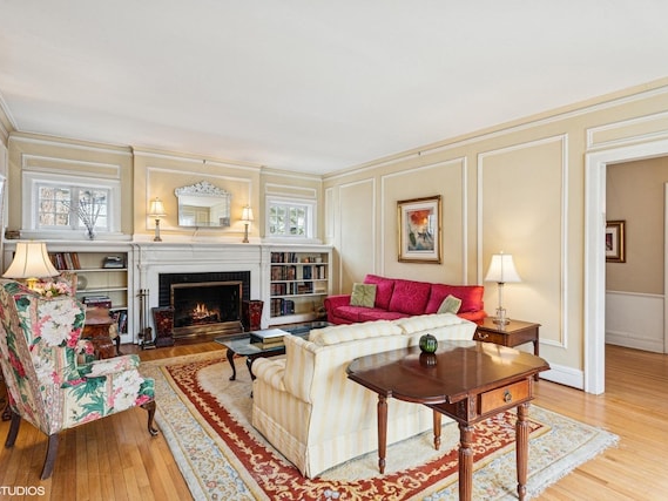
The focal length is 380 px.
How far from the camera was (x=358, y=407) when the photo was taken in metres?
2.34

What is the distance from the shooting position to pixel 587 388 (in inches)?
143

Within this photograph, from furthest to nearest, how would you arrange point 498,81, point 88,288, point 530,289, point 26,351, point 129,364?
point 88,288, point 530,289, point 498,81, point 129,364, point 26,351

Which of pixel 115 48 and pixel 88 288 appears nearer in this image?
pixel 115 48

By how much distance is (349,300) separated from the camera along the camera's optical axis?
568cm

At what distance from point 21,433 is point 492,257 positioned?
437 centimetres

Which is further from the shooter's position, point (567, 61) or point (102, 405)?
point (567, 61)

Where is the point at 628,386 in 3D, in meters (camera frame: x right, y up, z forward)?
(2.82, -1.30, 3.76)

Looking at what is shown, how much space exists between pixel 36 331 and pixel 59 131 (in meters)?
3.69

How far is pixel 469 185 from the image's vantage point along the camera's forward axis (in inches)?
186

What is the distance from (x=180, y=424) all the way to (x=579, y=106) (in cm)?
444

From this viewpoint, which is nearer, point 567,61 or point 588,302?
point 567,61

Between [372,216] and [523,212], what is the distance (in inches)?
94.6

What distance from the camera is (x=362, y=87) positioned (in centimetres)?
337

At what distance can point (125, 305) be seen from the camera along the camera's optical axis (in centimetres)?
520

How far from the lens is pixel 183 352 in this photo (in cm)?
475

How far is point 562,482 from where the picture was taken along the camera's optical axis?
2.22 metres

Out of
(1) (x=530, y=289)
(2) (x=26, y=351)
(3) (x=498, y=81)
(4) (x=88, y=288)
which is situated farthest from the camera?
(4) (x=88, y=288)

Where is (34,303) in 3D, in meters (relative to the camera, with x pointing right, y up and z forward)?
(-1.63, -0.29, 2.06)

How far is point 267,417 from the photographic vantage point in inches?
103

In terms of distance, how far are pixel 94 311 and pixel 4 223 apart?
5.65 ft

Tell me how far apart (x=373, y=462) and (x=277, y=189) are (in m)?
5.09

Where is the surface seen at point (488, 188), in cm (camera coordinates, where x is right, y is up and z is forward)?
(179, 72, 450)
